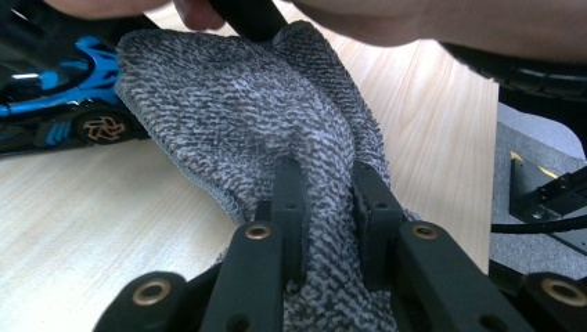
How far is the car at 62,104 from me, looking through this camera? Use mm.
About 129 mm

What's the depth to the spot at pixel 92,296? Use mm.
About 113 mm

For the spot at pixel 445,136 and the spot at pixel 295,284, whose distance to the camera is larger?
The spot at pixel 445,136

